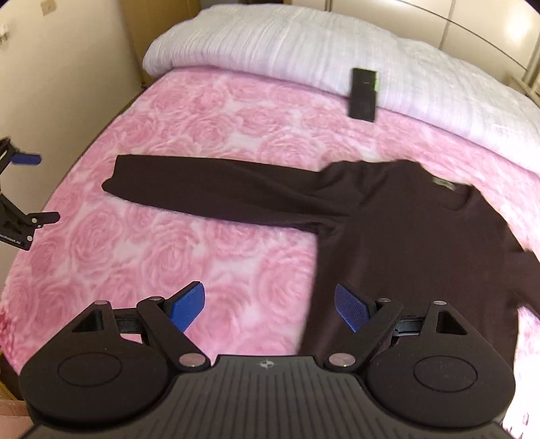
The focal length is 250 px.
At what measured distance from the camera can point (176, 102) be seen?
0.583 m

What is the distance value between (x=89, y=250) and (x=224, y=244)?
0.832ft

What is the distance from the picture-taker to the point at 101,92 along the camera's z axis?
3.549ft

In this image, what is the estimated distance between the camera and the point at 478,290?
13.00 inches

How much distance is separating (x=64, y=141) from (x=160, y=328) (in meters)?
1.515

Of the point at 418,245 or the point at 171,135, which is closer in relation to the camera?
the point at 418,245

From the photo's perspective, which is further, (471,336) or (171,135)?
(171,135)

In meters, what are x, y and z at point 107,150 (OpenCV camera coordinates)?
(-0.373, -0.185, 0.489)

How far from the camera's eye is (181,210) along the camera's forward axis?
401 mm

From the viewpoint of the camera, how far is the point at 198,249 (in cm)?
38.3

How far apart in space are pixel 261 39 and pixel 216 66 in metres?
0.164

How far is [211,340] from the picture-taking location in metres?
0.320

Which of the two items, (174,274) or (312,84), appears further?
(312,84)

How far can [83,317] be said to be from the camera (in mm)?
72

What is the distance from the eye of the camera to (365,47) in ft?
1.834

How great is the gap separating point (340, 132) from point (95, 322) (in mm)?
571

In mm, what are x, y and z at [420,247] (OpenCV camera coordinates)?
(261, 31, 373)

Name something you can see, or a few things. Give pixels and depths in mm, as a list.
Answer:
- black phone [363, 95]: 559 mm
- dark brown sweater [405, 243]: 376 mm
- white quilt [304, 44]: 563 mm
